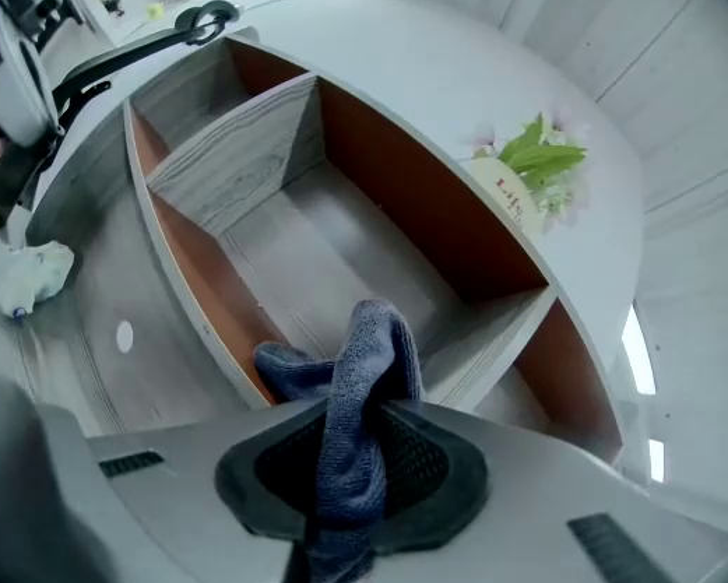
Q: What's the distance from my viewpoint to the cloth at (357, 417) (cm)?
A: Somewhere near 8.9 cm.
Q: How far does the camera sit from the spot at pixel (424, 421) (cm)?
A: 7.4 cm from the camera.
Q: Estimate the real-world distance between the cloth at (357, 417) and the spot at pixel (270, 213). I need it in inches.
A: The distance is about 11.1 in.
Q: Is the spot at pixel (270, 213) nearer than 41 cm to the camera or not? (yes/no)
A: Yes
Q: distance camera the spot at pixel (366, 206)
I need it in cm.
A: Somewhere near 28.5 cm.
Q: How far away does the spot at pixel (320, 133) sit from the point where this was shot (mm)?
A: 245 mm, roughly.
